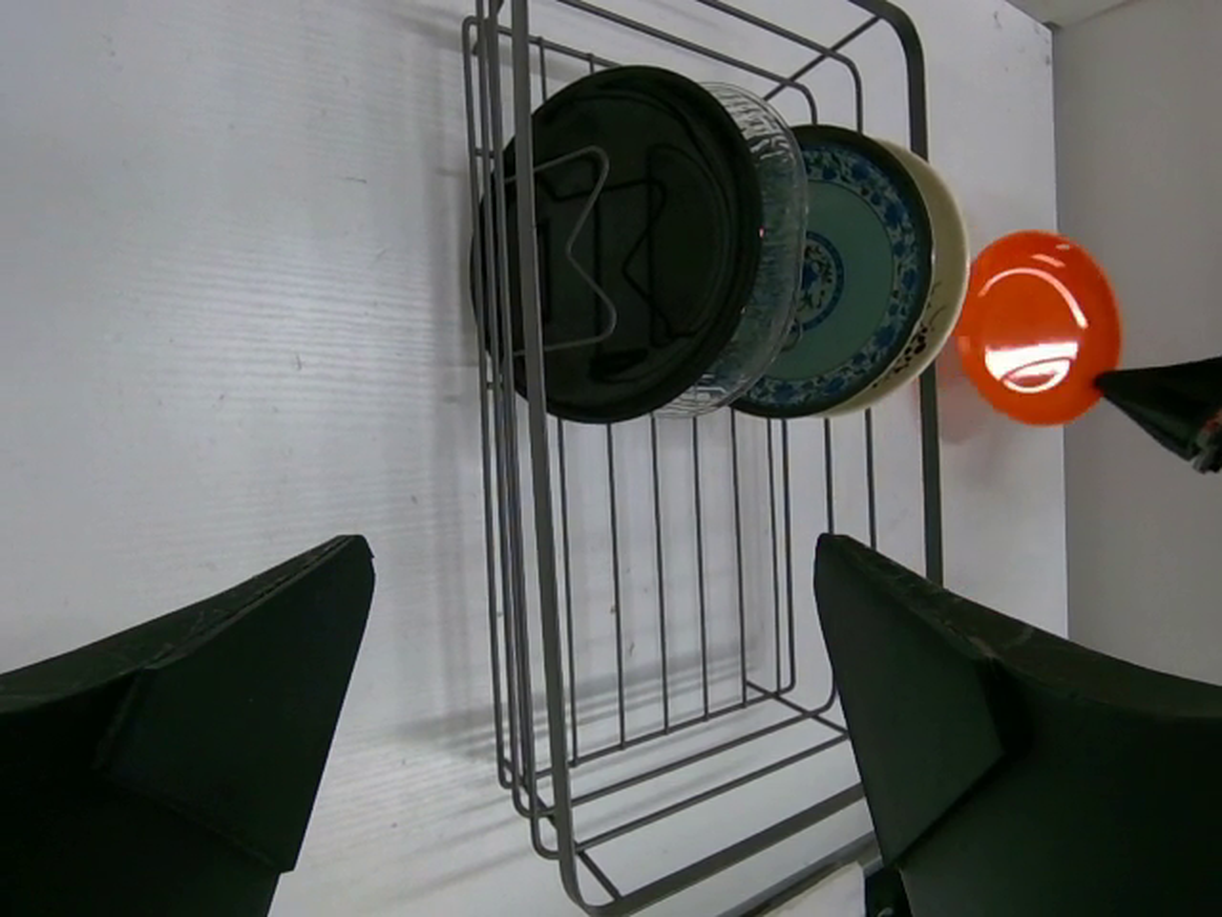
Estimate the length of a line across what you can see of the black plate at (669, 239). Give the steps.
Real span ≈ 14.1 cm
Edges: (643, 66), (656, 408)
Span in pixels = √((656 − 643)² + (408 − 66)²) = 342 px
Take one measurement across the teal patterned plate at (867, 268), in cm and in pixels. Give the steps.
Real span ≈ 13.5 cm
Edges: (817, 412), (877, 144)
Span in pixels = √((877 − 817)² + (412 − 144)²) = 275 px
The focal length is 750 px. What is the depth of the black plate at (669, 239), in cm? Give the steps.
Depth = focal length × real span ÷ span in pixels = 750 × 14.1 ÷ 342 = 30.9 cm
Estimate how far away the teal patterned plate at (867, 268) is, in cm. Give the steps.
Depth = focal length × real span ÷ span in pixels = 750 × 13.5 ÷ 275 = 36.8 cm
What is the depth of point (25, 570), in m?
0.267
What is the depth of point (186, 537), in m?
0.297
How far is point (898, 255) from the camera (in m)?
0.365
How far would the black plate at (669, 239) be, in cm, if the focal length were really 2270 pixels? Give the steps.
Depth = focal length × real span ÷ span in pixels = 2270 × 14.1 ÷ 342 = 93.6 cm
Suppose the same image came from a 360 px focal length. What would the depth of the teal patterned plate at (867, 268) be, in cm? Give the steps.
Depth = focal length × real span ÷ span in pixels = 360 × 13.5 ÷ 275 = 17.7 cm
